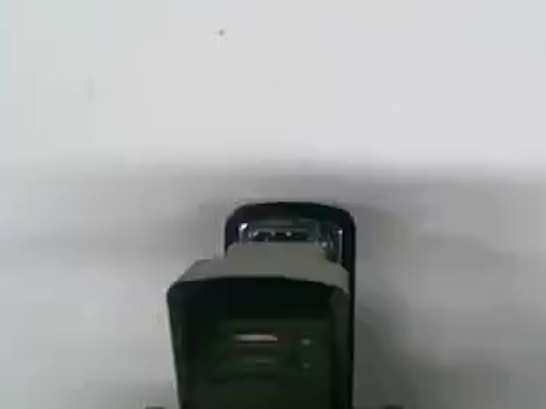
camera-to-point at (x=301, y=63) distance: 21 centimeters
depth at the paper at pixel (x=96, y=90): 22 centimeters
the point at (x=51, y=242) camera range: 23 centimeters
range the paper at pixel (x=96, y=90) to the point at (x=301, y=63): 6 centimeters
the point at (x=132, y=334) distance from lens: 23 centimeters
line length the point at (x=121, y=112) to the point at (x=123, y=391): 9 centimeters
the point at (x=386, y=204) z distance from camera: 21 centimeters
